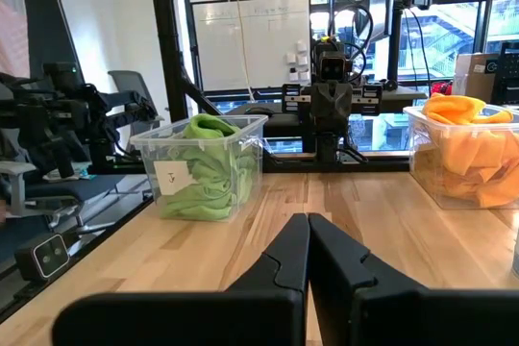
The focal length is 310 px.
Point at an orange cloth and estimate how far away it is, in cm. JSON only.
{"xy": [477, 155], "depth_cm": 48.5}
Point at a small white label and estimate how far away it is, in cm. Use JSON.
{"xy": [173, 173], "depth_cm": 54.2}
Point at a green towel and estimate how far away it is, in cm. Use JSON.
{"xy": [203, 201], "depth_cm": 55.4}
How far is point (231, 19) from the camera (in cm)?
333.9
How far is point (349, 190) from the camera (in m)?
0.65
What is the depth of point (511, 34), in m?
3.28
